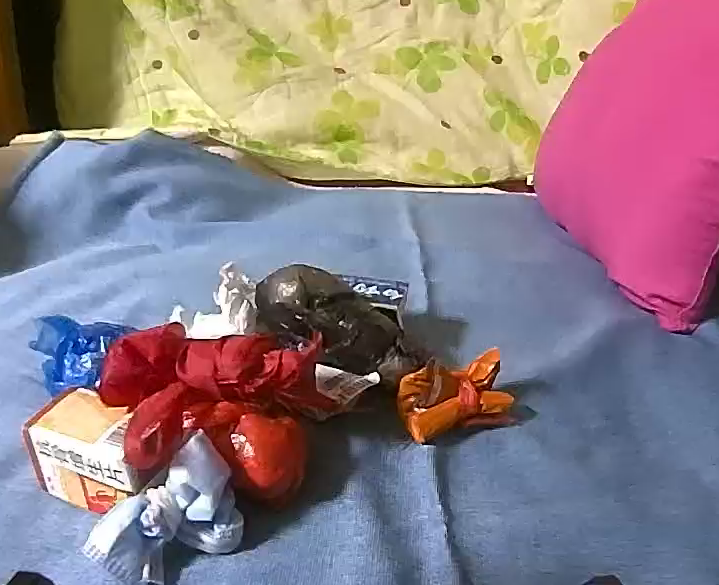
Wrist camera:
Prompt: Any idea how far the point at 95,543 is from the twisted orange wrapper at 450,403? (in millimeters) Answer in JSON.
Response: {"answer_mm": 208}

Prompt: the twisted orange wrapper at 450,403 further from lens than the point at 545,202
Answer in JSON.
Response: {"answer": false}

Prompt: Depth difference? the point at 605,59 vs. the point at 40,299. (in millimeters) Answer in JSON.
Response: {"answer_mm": 106}

